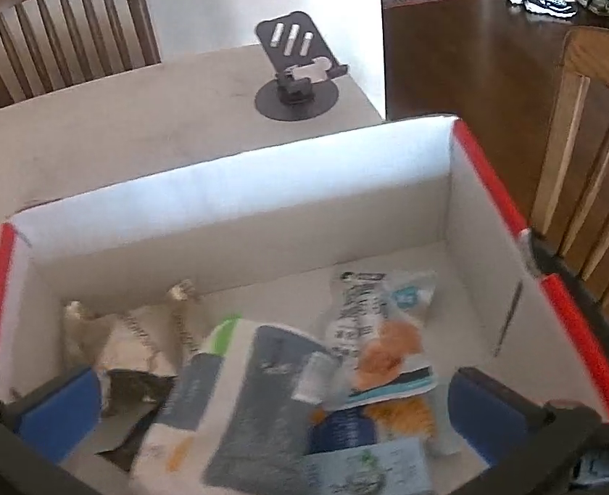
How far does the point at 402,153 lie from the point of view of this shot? 31 cm
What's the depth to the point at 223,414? 25 cm
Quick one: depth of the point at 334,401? 28 cm
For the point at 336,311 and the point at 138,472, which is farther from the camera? the point at 336,311
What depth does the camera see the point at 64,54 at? 113 cm
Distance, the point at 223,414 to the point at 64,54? 116 cm
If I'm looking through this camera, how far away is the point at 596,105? 167 cm
